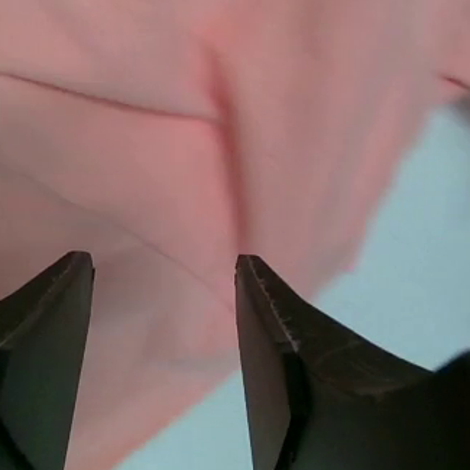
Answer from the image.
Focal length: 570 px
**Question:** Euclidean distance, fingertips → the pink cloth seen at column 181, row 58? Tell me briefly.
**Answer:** About 11 centimetres straight-line.

